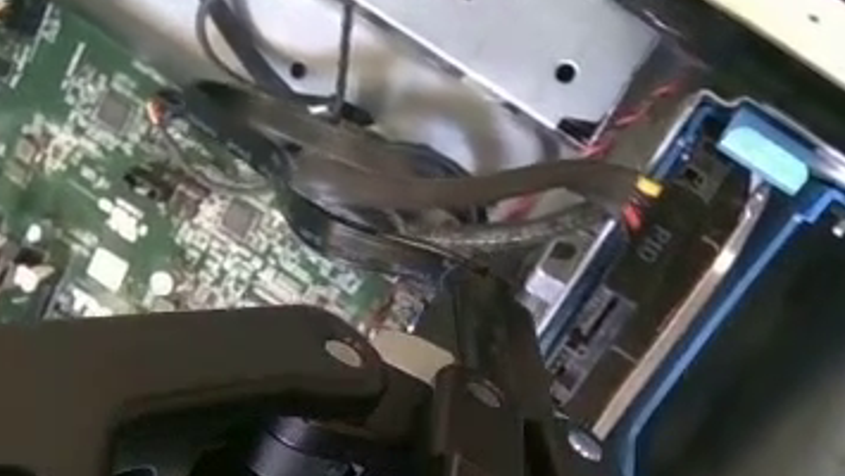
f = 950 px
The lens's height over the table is 12.8 inches.
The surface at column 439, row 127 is 0.0 inches above the table.
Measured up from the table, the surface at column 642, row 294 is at 5.5 inches.
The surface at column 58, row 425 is 10.1 inches above the table.
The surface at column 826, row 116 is 5.7 inches above the table.
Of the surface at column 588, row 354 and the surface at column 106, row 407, the surface at column 106, row 407 is higher.
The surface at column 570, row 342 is 5.5 inches above the table.
